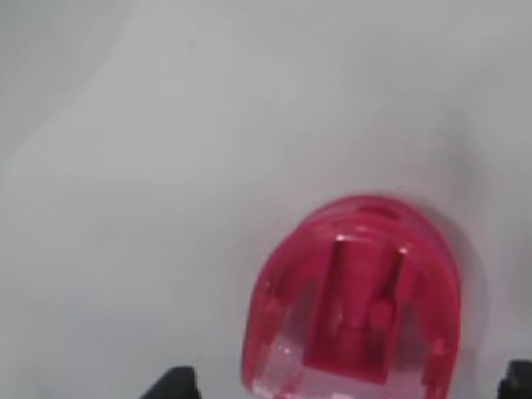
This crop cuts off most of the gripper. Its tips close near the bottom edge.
Question: which direction should the robot hand go, and how much, to face the red pencil sharpener located at (353, 328) straight on
Report lengths in mm.
Answer: right: 2 mm, then up: 6 mm

Question: Give the along-axis distance from the fingertip plane to the red pencil sharpener located at (353, 328). Report lengths in mm.
Answer: 7 mm

